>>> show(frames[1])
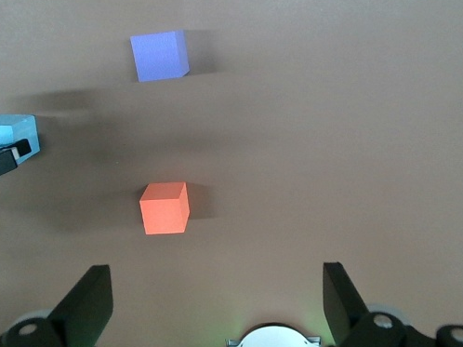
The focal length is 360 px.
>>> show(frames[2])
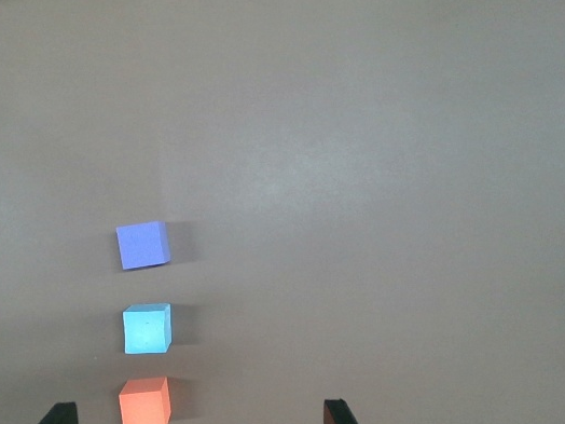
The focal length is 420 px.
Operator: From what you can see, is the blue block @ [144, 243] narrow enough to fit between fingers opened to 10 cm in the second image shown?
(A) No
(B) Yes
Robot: B
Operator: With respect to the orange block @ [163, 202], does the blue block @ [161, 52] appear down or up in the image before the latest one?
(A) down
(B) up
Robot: B
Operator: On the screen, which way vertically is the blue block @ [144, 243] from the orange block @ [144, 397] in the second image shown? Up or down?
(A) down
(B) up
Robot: B
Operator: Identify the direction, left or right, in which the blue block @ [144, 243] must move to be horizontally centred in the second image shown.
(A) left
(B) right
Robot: B
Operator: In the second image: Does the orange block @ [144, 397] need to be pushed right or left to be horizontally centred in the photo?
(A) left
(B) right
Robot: B
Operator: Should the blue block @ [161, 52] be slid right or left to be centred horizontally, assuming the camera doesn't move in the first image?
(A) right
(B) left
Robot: A
